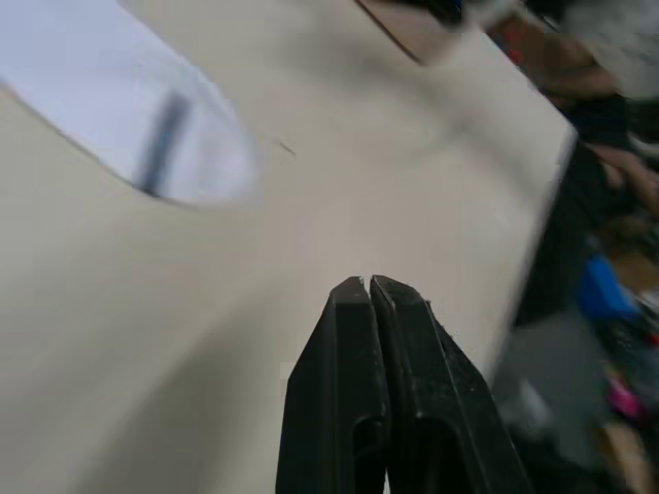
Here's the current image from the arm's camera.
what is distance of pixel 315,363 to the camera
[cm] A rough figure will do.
The depth is 7 centimeters.
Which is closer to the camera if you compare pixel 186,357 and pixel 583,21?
Pixel 186,357.
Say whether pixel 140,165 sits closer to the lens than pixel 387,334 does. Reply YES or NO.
NO
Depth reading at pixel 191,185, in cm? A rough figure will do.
Somewhere near 19 centimeters.
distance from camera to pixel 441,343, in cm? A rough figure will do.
Estimated at 7 centimeters.
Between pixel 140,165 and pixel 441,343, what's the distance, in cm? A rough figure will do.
Around 16 centimeters.
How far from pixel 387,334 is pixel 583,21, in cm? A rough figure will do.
The distance is about 27 centimeters.
